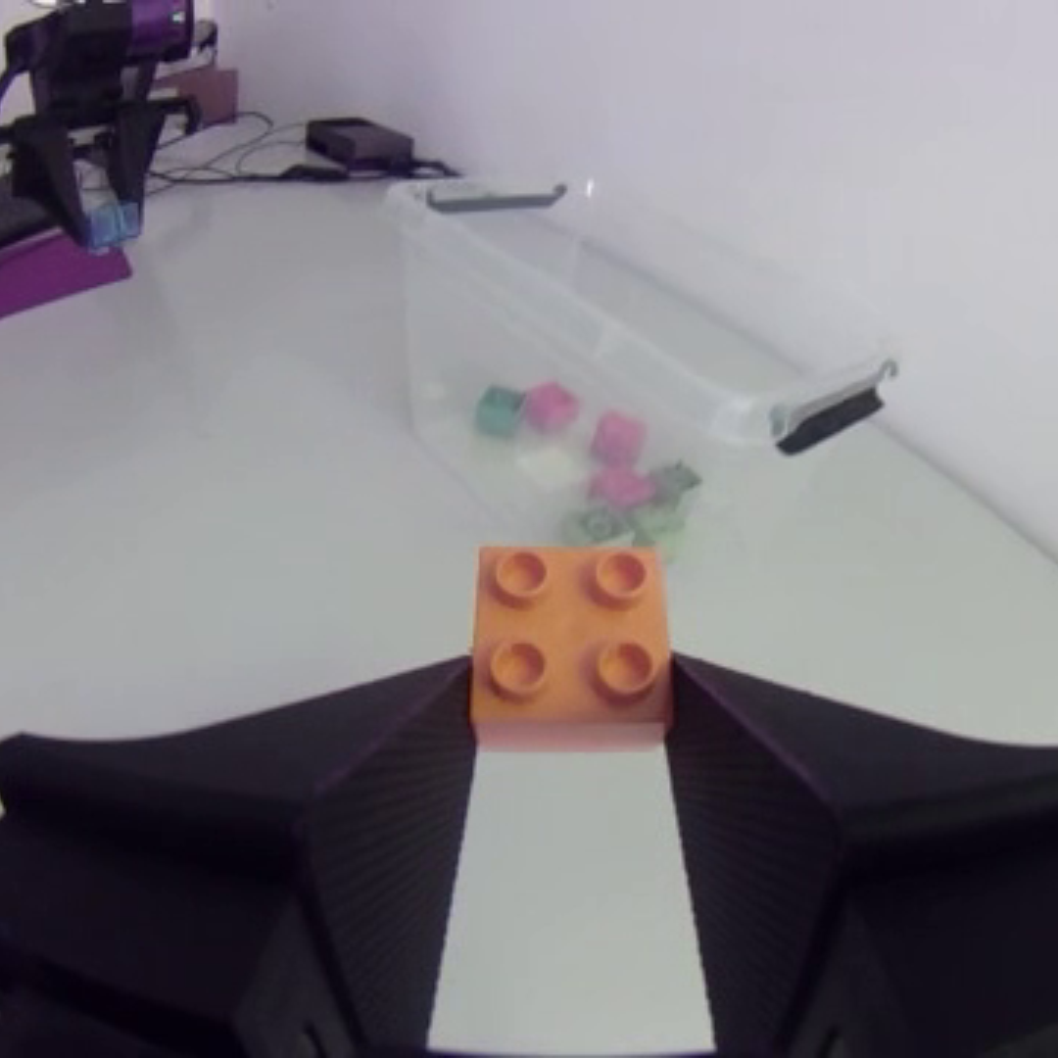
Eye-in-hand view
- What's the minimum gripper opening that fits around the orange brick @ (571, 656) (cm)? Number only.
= 3.0
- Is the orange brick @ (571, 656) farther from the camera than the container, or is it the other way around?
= container
